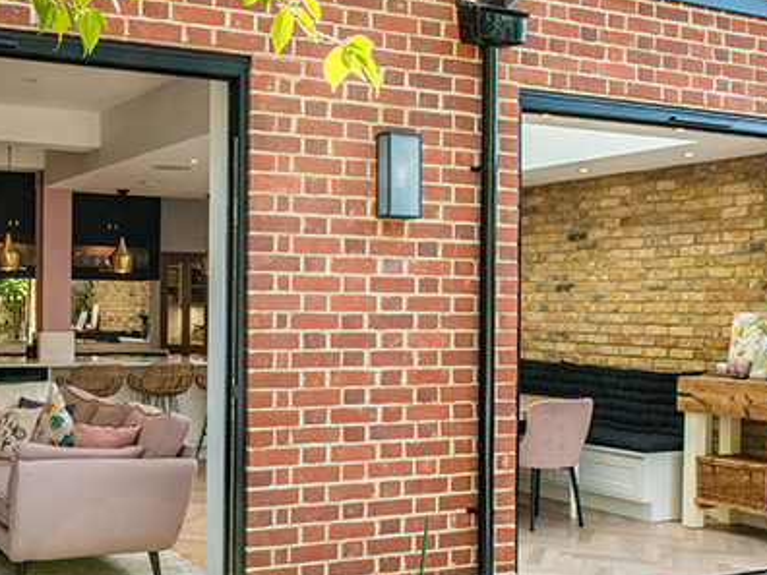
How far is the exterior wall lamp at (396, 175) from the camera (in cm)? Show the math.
Edges: (398, 130), (398, 218)
Actual span ≈ 36.0 cm
Apparent span = 218 − 130 = 88 px
Focal length ≈ 1090 px
Distance from the camera = focal length × actual span / apparent span = 1090 × 36.0 / 88 = 445.9 cm
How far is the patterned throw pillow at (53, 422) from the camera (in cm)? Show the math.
Edges: (56, 390), (56, 446)
Actual span ≈ 33.8 cm
Apparent span = 446 − 390 = 56 px
Distance from the camera = focal length × actual span / apparent span = 1090 × 33.8 / 56 = 657.9 cm
